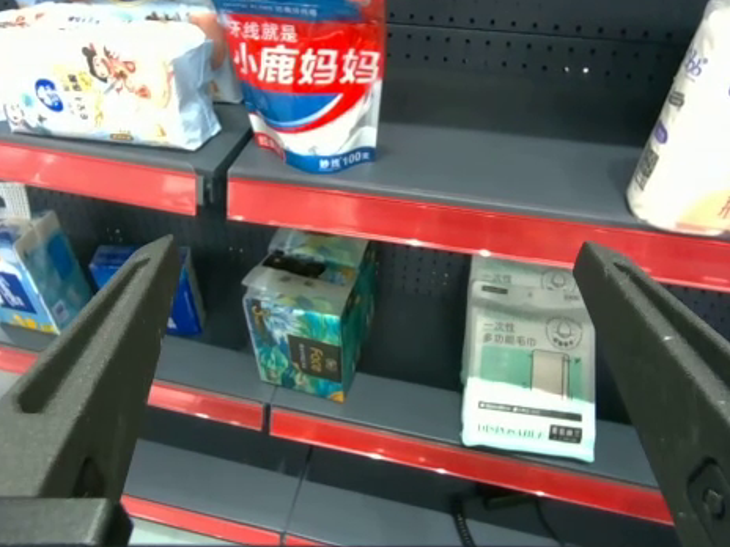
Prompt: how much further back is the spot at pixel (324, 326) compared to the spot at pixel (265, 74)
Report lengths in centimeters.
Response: 19.3

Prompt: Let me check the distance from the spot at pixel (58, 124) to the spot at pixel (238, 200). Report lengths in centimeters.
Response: 19.6

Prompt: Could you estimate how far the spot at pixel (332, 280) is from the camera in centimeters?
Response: 66.2

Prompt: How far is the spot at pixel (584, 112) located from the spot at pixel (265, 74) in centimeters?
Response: 36.5

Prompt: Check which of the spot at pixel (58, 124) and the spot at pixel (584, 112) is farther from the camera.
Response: spot at pixel (584, 112)

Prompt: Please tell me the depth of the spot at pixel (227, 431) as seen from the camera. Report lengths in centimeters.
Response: 104.3

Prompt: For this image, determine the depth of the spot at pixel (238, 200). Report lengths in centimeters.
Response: 48.7

